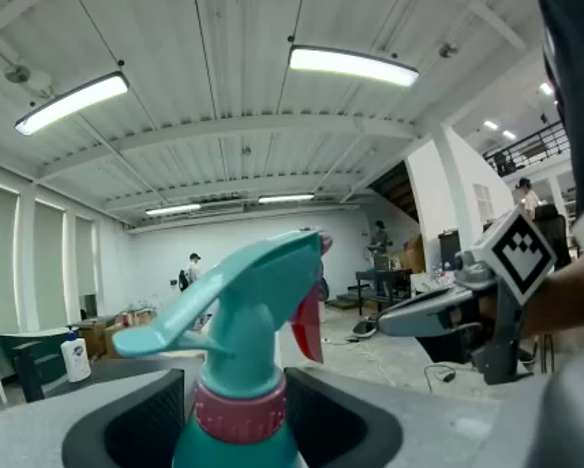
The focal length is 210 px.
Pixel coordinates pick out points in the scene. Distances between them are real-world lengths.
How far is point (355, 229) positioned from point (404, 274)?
9.164 ft

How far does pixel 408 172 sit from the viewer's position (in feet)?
11.965

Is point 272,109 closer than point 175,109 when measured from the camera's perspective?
No

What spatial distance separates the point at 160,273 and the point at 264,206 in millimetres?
3182

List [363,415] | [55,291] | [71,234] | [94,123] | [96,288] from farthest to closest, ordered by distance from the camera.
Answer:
[96,288] > [71,234] > [55,291] > [94,123] > [363,415]

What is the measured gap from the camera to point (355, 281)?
5.848 metres

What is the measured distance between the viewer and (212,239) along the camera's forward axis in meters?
4.915

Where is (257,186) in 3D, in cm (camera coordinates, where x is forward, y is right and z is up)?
(407.5, -66.1, 95.8)

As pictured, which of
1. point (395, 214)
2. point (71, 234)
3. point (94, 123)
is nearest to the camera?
point (94, 123)

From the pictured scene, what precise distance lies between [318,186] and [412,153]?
1915 millimetres

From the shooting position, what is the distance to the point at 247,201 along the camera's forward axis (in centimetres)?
479.8

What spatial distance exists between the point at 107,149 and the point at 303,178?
3464 millimetres

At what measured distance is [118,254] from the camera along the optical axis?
12.058ft

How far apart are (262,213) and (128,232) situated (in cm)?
349.5

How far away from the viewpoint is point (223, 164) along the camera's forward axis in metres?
3.337

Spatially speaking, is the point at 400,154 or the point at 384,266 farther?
the point at 384,266

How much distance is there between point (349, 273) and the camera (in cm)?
583.9

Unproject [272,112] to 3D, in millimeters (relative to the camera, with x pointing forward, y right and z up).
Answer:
(2439, -180, 1499)

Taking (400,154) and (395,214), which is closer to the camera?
(400,154)

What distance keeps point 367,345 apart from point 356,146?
3.080 m

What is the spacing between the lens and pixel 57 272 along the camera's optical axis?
1927 millimetres

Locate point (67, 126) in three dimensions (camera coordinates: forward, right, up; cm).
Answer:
(136.1, -234.5, 139.4)

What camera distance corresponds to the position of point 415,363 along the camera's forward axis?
1.873 metres
